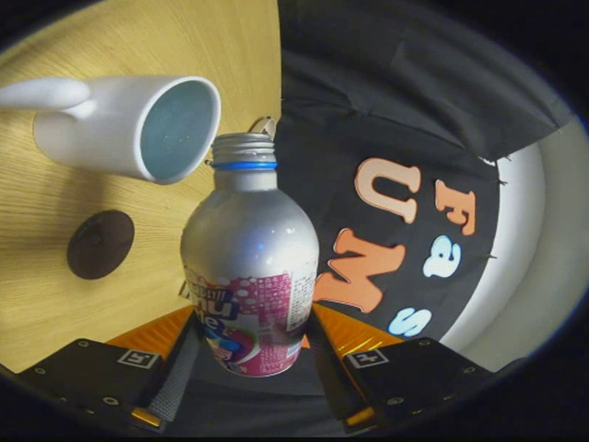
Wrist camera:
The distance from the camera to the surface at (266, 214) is 96 mm.
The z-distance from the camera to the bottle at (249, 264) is 89 mm.
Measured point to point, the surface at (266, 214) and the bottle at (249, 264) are 24 mm apart.
